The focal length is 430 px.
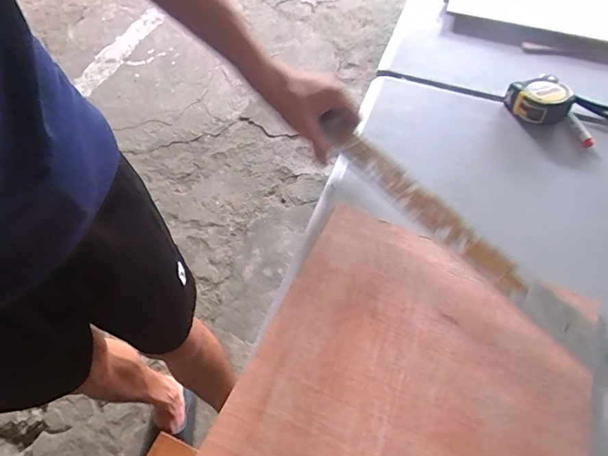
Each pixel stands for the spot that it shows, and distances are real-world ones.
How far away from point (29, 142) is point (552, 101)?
594 mm

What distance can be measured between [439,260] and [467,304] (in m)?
0.056

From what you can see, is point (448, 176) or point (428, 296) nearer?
point (428, 296)

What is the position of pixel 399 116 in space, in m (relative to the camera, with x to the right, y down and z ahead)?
(0.138, -0.161, 0.628)

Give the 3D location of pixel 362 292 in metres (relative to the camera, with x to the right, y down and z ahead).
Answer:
(0.058, 0.064, 0.430)

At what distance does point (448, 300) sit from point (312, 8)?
2.195 metres

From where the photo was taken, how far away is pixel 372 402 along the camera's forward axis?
366mm

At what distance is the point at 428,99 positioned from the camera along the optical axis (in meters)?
0.628

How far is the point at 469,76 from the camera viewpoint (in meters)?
0.644

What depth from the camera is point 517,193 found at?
544 mm

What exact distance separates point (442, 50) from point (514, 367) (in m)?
0.499

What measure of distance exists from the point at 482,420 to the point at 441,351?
0.063m

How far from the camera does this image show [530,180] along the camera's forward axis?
1.760 ft

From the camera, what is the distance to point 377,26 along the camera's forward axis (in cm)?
218.8

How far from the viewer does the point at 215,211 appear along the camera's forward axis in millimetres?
1450

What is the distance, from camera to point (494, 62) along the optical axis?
2.124 ft

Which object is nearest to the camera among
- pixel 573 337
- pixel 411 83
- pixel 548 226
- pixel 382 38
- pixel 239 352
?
pixel 573 337

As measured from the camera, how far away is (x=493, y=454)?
34.3 centimetres

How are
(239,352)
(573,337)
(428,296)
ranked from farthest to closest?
(239,352) > (428,296) > (573,337)

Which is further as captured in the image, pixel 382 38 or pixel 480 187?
pixel 382 38

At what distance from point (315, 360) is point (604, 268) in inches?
14.12

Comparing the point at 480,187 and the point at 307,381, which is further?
the point at 480,187

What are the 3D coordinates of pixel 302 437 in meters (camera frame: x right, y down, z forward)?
(-0.001, 0.169, 0.350)
